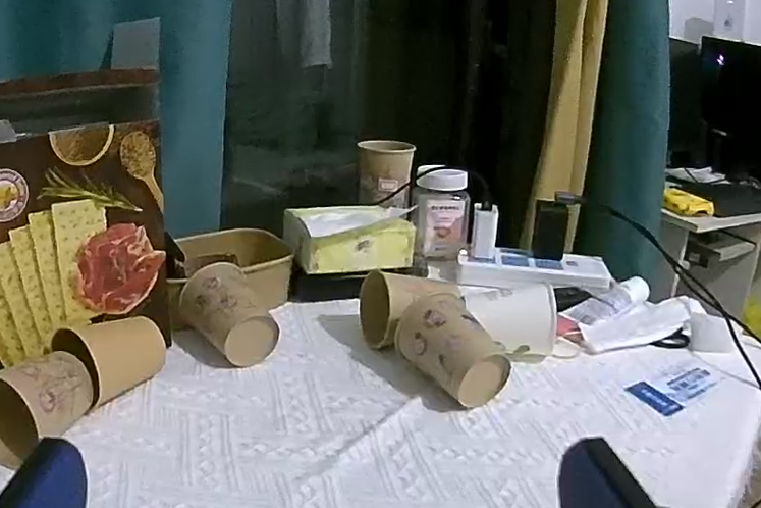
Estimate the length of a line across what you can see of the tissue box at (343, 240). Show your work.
Actual size ≈ 14.3 cm
Edge pixels: (284, 240), (414, 240)
Size in the image = 414 − 284 = 130 px
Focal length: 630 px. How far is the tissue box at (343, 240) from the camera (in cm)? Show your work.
Distance = focal length × actual size / size in the image = 630 × 14.3 / 130 = 69.3 cm
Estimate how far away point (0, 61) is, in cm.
54.3
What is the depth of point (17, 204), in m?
0.454
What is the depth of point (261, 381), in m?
0.545
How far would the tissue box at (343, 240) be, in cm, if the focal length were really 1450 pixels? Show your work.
Distance = focal length × actual size / size in the image = 1450 × 14.3 / 130 = 159.5 cm
